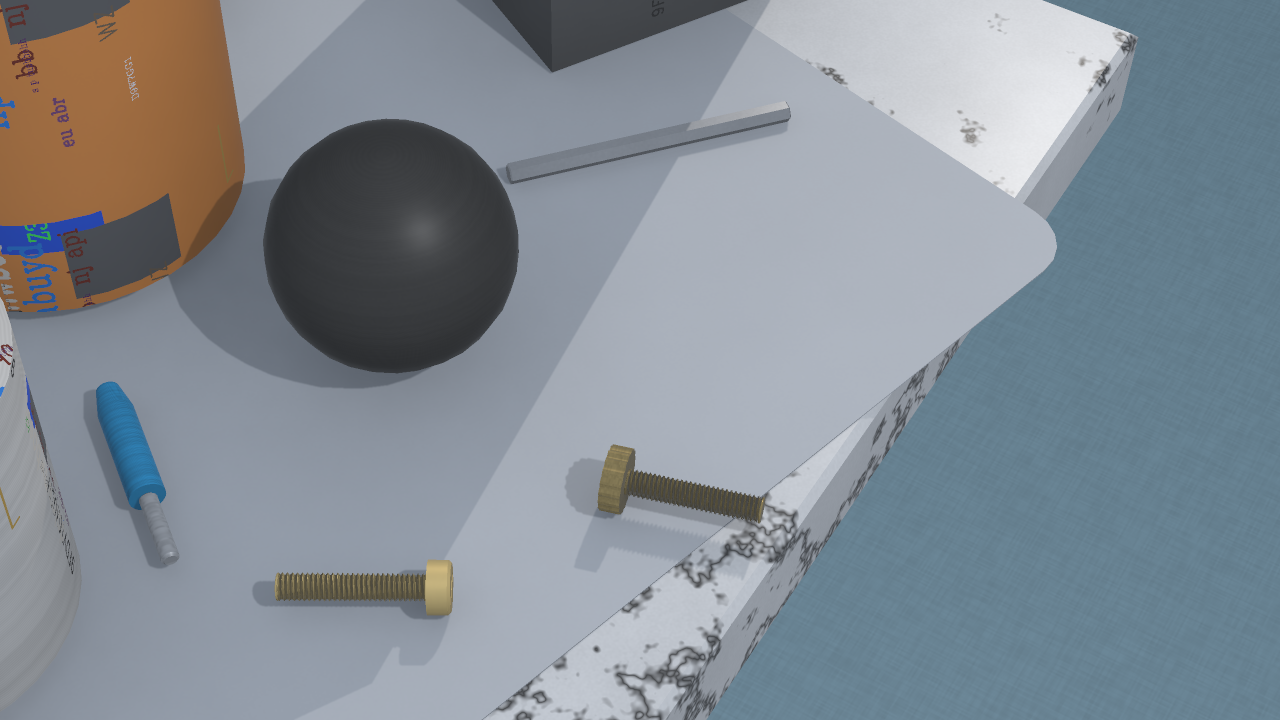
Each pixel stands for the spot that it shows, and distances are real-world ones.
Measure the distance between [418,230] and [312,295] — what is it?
27mm

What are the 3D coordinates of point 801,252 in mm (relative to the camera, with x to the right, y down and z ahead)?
(39, -26, 518)

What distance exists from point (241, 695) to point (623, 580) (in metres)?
0.082

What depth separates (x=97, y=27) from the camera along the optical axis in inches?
17.41

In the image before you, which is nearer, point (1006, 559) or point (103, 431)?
point (103, 431)

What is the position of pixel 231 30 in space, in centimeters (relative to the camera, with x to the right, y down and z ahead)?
(-10.7, -8.6, 56.7)

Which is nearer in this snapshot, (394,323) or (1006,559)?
(394,323)

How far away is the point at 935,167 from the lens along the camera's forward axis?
538 millimetres

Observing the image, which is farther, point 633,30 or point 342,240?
point 633,30

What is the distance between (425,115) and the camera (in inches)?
21.55

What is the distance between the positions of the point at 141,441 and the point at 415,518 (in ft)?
0.202

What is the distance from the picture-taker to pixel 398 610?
1.470ft

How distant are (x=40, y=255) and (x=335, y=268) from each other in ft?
0.244

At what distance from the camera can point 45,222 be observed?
47.2 cm

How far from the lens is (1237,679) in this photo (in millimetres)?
1482

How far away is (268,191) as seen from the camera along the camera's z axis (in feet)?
1.733

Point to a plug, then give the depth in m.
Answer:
(135, 465), 0.462 m

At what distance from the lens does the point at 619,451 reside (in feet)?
1.508
